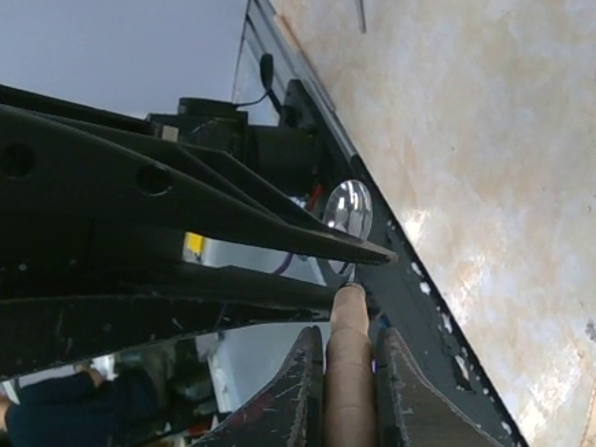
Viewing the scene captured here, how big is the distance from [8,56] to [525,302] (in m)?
0.663

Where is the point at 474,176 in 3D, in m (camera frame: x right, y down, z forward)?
(0.102, -0.027, 0.334)

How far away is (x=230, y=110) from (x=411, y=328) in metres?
0.229

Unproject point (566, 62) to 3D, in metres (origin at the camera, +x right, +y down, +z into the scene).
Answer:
(0.126, -0.075, 0.267)

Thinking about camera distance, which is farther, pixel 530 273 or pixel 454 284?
pixel 454 284

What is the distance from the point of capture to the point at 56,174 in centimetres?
14.3

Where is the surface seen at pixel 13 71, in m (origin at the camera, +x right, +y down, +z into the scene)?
(-0.327, -0.174, 0.741)

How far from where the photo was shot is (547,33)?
0.914 feet

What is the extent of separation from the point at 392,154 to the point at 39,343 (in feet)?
1.035

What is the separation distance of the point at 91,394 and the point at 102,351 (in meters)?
2.891

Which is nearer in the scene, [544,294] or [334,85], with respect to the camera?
[544,294]

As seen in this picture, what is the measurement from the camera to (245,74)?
773mm

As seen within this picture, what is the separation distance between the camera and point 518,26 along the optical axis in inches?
11.75

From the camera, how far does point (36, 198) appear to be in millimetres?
142

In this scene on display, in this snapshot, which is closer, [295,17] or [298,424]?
[298,424]

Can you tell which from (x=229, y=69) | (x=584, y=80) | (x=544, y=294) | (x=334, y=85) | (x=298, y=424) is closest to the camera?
(x=298, y=424)

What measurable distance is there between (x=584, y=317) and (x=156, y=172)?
202 millimetres

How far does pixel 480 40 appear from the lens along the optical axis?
328 mm

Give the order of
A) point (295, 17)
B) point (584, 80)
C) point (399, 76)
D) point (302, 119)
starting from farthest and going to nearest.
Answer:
point (295, 17)
point (302, 119)
point (399, 76)
point (584, 80)

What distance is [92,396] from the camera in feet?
9.181

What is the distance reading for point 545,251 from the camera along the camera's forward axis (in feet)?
0.918

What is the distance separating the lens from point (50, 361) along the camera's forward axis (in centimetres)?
15.3
